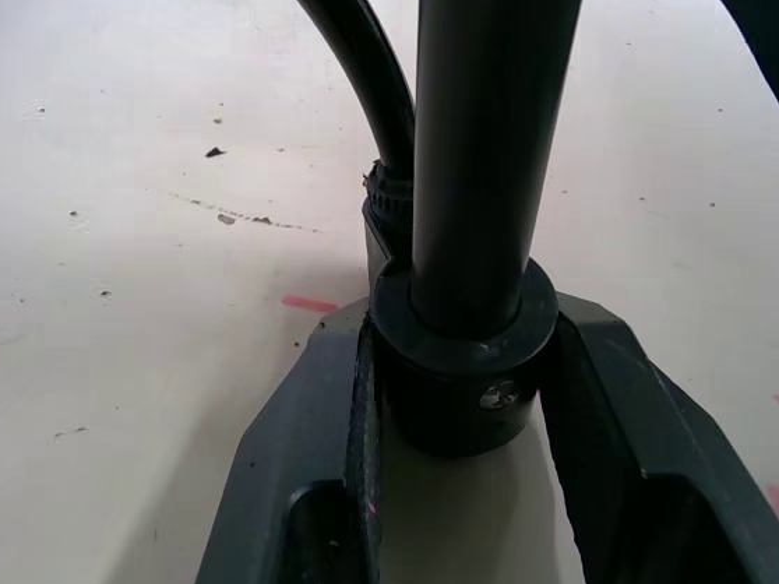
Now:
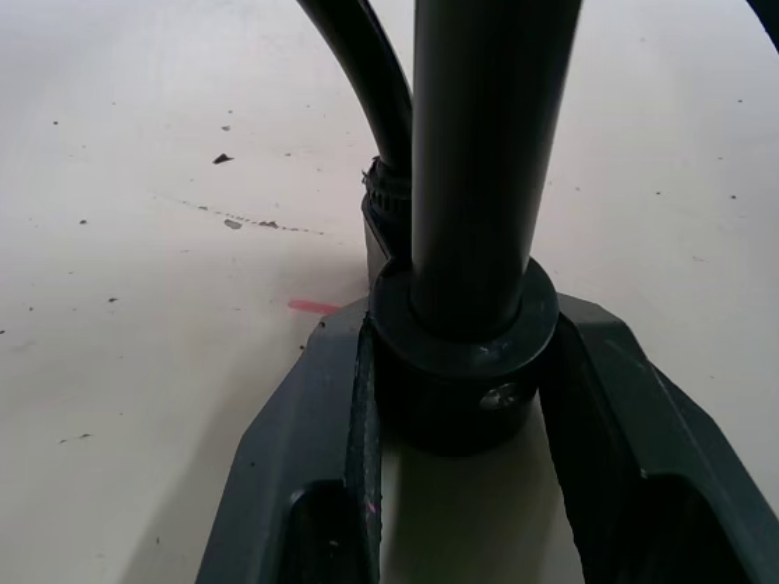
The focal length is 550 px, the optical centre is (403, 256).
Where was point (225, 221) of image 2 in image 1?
[218, 216]
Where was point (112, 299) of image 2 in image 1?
[104, 293]
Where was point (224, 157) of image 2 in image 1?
[216, 150]
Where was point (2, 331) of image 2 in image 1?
out of view
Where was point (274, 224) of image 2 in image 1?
[268, 220]
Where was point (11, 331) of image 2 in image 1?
[2, 324]
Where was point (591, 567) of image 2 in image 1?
on the gripper
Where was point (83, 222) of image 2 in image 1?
[72, 214]
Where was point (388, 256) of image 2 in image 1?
on the gripper
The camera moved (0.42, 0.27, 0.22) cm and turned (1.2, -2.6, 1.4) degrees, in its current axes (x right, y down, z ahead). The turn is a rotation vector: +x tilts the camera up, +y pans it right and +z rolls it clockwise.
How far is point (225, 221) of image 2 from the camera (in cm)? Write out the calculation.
Match in image 1: (218, 216)
Lens distortion: small
Corrected for the turn = (218, 216) rotated by (-1.2, 2.6, -1.4) degrees = (245, 232)
Parallax in x = 245 - 225 = 20 px
Pixels from centre = 245 - 403 = -158 px
Depth = (focal length · move right - pixels from centre · move ahead) / parallax = (550 · 0.42 - (-158) · 0.22) / 20 = (231 - (-34.76)) / 20 = 265.76 / 20 = 13.3 cm
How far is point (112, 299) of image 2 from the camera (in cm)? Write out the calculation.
Match in image 1: (104, 293)
Lens distortion: small
Corrected for the turn = (104, 293) rotated by (-1.2, 2.6, -1.4) degrees = (136, 310)
Parallax in x = 136 - 112 = 24 px
Pixels from centre = 136 - 403 = -267 px
Depth = (focal length · move right - pixels from centre · move ahead) / parallax = (550 · 0.42 - (-267) · 0.22) / 24 = (231 - (-58.74)) / 24 = 289.74 / 24 = 12.1 cm
